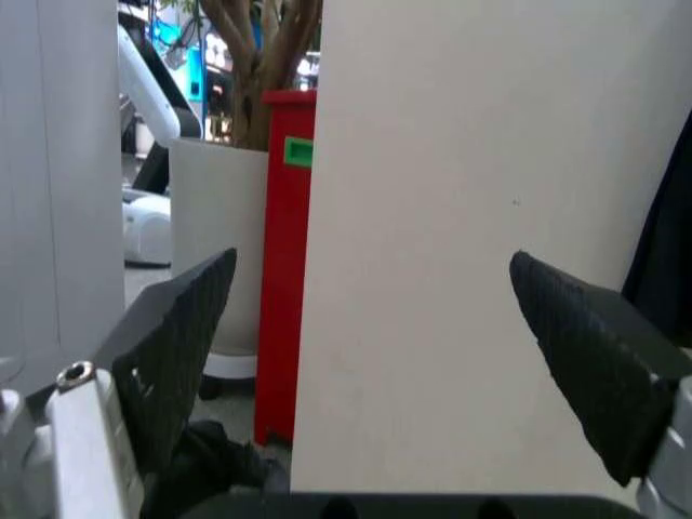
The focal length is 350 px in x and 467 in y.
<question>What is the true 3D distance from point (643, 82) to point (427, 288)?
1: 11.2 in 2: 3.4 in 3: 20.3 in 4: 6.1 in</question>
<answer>1</answer>
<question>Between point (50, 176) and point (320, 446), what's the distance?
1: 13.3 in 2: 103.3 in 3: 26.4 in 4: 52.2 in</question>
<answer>3</answer>
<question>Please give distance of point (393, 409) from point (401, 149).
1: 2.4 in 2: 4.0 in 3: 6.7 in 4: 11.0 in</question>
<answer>4</answer>
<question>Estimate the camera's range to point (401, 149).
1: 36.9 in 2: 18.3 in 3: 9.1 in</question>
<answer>2</answer>
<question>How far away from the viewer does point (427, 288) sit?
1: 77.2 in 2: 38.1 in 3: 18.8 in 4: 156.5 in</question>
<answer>3</answer>
